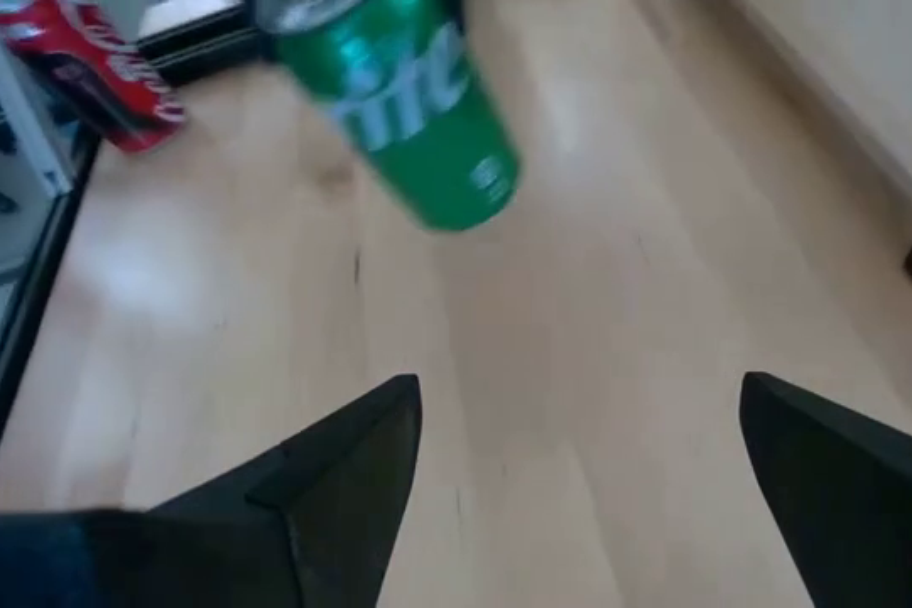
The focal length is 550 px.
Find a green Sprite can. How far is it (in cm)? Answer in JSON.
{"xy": [370, 51], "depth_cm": 18.0}
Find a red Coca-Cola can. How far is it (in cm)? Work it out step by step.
Position in the image: (59, 32)
Edge pixels: (56, 91), (117, 34)
Size in pixels = √((117 − 56)² + (91 − 34)²) = 83 px
Actual size ≈ 6.1 cm
Depth = focal length × actual size ÷ size in pixels = 550 × 6.1 ÷ 83 = 40.4 cm
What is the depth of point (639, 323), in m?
0.280
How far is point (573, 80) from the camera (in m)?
0.396
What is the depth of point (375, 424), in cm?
8.0
